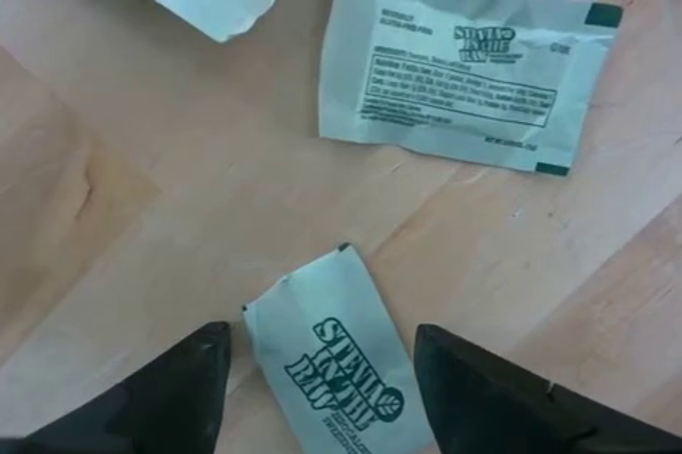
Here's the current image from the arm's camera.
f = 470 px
Query: Work out whether, in its camera frame, the gripper shifts up or down to point straight at the packet seen at (458, 78).
Result: up
Query: Where is the packet seen at (458, 78) left-right relative to the gripper fingers, and how far in centimeters? Just the number. Use signs: + is right.
Result: 2.6
Query: I want to know how far the packet seen at (458, 78) is from the camera. Give it in centimeters. Just the number.
Result: 9.3
